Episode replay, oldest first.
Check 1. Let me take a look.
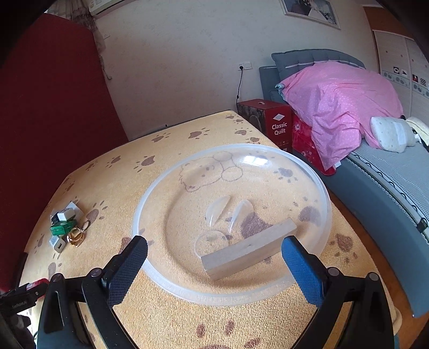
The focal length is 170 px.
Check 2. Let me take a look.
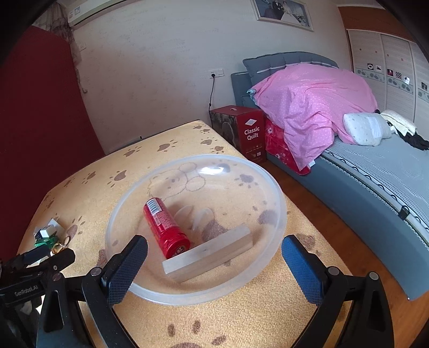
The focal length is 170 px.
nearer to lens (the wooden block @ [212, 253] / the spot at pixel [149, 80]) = wooden block @ [212, 253]
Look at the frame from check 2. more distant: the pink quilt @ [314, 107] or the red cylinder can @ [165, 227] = pink quilt
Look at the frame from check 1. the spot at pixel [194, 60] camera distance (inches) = 49
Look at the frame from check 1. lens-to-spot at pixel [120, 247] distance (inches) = 8
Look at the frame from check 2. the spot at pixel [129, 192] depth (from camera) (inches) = 9
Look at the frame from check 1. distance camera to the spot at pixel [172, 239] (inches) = 7
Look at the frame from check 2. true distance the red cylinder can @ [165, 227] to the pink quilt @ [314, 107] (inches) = 42
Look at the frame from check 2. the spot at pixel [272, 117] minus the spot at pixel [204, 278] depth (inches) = 42
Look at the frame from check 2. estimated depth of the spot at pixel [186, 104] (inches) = 60
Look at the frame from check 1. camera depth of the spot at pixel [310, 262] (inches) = 3
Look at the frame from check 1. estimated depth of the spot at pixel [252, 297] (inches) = 4
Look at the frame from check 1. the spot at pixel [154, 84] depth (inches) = 51
